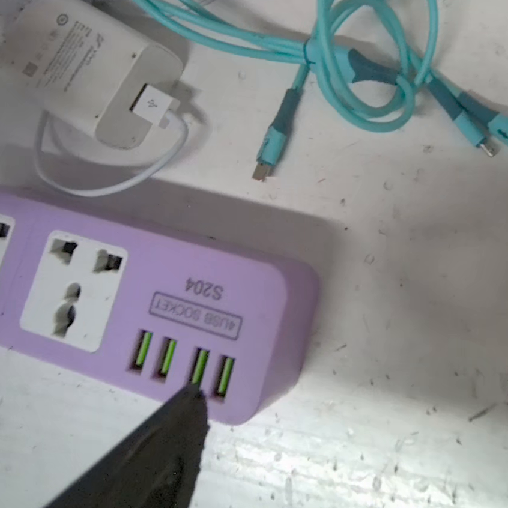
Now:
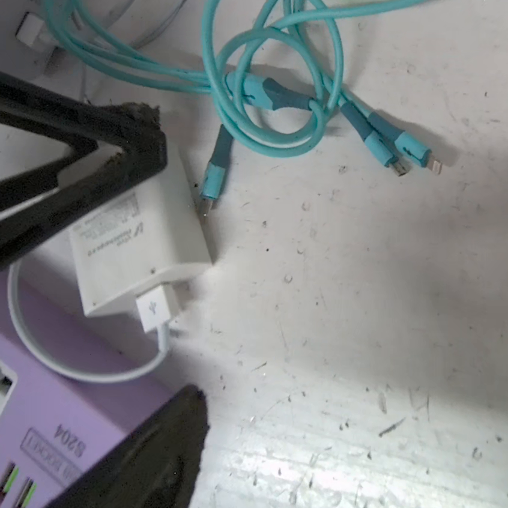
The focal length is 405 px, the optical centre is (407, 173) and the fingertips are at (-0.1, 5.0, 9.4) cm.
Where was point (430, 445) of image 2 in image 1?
out of view
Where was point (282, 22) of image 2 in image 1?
out of view
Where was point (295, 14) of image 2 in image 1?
out of view
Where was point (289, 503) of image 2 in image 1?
[373, 489]
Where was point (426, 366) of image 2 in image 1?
out of view
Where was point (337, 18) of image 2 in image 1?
out of view
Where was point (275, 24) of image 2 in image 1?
out of view
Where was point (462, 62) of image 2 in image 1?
out of view
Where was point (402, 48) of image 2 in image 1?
[491, 29]
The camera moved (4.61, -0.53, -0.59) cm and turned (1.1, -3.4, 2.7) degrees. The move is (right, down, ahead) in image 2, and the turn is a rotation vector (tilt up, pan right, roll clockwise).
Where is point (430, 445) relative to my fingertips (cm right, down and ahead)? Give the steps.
Match in image 1: out of view, so can't triangulate
Depth by eye ≈ 14.8 cm
Right of the camera ≈ 0.8 cm
Down from the camera ≈ 9.3 cm
From the fingertips = (right, down, depth) − fingertips = (0.8, 9.3, 14.8) − (-0.1, 5.0, 9.4) = (0.9, 4.3, 5.4) cm
If I closed now, would that point be between the fingertips? no
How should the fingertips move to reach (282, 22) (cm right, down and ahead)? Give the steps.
Match in image 1: out of view, so can't triangulate
Depth by eye ≈ 18.0 cm
Right of the camera ≈ -5.6 cm
Down from the camera ≈ -6.3 cm
From the fingertips = (right, down, depth) − fingertips = (-5.6, -6.3, 18.0) − (-0.1, 5.0, 9.4) = (-5.5, -11.3, 8.6) cm
If I closed now, would that point be between the fingertips? no
